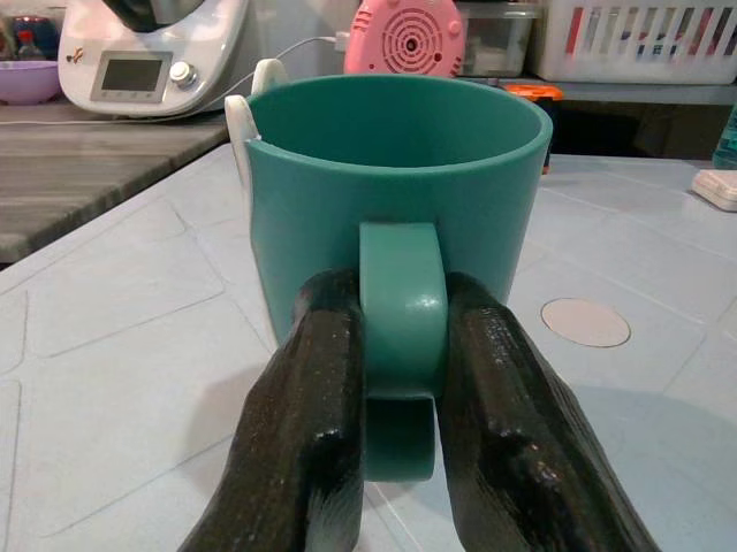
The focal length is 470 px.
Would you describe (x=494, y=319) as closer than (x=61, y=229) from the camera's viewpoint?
Yes

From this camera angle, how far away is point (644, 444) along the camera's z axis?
0.194m

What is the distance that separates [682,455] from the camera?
0.620 feet

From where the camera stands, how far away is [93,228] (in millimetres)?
383

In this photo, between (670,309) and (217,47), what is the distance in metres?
0.672

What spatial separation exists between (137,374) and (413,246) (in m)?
0.196

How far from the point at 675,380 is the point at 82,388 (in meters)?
0.286

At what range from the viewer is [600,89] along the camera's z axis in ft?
1.798

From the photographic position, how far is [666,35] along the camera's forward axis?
512 mm

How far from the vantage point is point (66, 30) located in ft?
2.450

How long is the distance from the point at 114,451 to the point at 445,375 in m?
0.171

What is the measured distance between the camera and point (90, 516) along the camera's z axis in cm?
16.5

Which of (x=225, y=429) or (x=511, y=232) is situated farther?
(x=225, y=429)

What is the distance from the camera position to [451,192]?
9.0cm

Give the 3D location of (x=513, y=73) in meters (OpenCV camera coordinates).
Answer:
(0.180, -0.246, 0.581)

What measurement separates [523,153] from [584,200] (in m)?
0.386

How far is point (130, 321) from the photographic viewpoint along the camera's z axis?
0.268 meters

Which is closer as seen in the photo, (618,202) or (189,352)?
(189,352)

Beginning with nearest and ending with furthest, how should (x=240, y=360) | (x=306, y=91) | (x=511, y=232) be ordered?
(x=511, y=232) < (x=306, y=91) < (x=240, y=360)

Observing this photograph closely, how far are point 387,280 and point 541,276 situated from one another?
263mm

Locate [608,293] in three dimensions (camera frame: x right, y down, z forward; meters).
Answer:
(0.153, 0.015, 0.298)

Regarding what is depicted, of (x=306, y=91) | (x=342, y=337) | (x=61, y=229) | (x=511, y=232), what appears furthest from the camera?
(x=61, y=229)

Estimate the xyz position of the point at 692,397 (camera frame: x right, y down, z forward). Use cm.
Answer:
(15.2, 6.0, 21.8)
